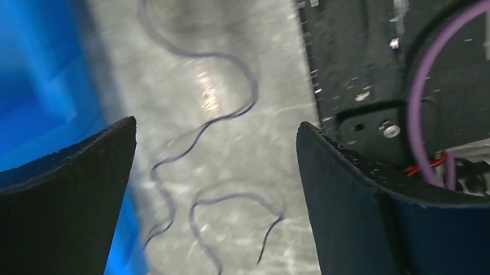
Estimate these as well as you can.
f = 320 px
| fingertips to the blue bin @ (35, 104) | 0.149 metres. |
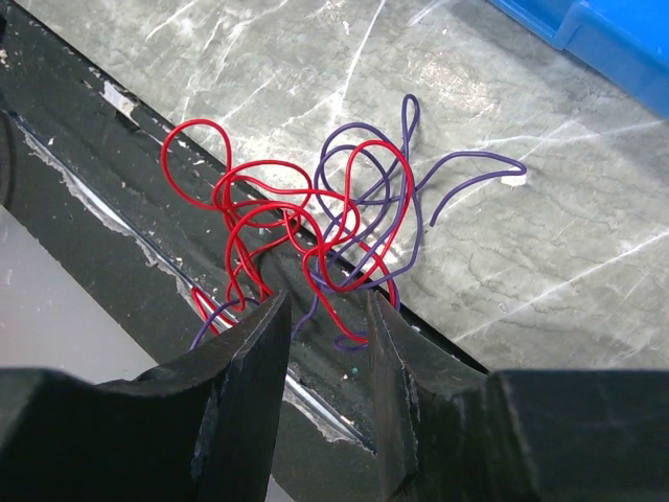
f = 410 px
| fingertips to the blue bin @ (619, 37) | 0.116 metres. |
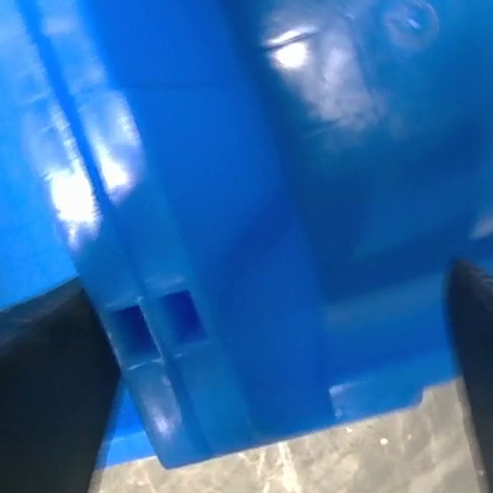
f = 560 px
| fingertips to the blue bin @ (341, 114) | 0.078 metres. |
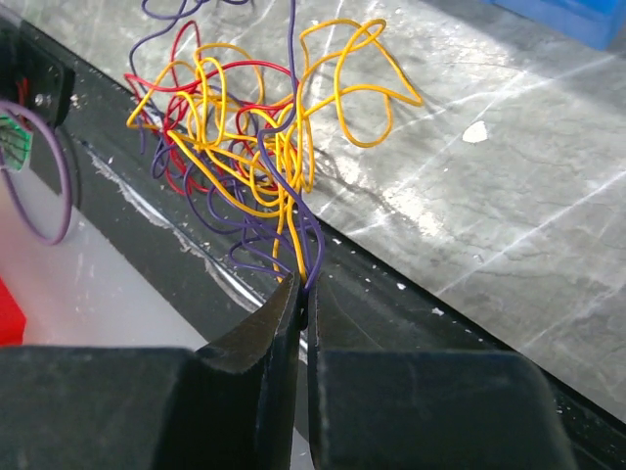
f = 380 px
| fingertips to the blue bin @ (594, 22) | 0.119 metres. |
